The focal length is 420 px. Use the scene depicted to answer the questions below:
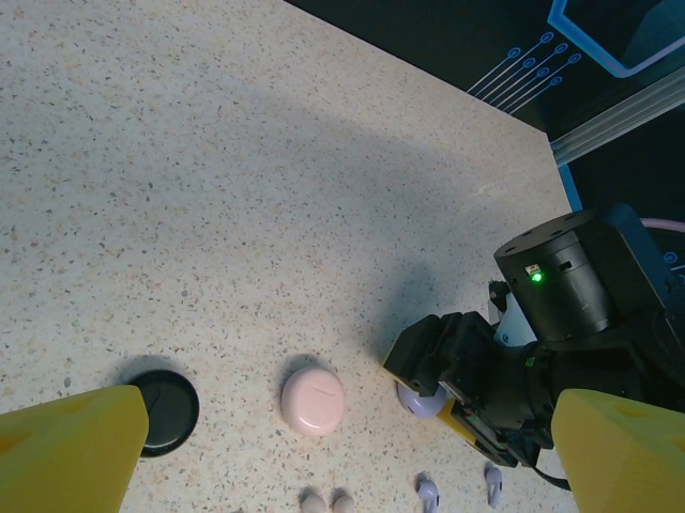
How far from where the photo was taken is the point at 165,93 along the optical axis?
33.7 centimetres

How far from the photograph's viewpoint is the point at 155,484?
0.792ft

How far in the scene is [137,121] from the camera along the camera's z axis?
314 millimetres

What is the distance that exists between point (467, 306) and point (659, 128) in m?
0.516

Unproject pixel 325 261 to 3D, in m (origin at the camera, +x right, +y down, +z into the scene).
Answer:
(-0.015, 0.005, 0.371)

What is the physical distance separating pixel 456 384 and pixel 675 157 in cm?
64.2

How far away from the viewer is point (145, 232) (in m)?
0.289

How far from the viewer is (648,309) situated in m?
0.194

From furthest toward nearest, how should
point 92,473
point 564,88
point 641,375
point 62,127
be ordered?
point 564,88 > point 62,127 > point 641,375 > point 92,473

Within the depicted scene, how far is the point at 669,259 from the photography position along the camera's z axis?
650mm

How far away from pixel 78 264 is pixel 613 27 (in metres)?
0.686

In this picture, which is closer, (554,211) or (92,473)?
(92,473)

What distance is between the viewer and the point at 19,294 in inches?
9.29

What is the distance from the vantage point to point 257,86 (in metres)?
0.397

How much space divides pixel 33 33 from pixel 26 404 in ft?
0.828

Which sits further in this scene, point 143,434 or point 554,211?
point 554,211

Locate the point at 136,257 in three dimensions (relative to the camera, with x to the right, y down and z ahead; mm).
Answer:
(-139, 1, 280)

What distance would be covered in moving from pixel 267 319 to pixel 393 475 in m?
0.163

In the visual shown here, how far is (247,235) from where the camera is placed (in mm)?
335

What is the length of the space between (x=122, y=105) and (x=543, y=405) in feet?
1.165

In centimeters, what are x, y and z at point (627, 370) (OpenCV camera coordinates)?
(14.2, 5.7, 20.5)

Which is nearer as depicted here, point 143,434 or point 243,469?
point 143,434

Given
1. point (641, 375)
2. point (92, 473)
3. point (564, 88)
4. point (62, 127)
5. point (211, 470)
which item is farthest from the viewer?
point (564, 88)
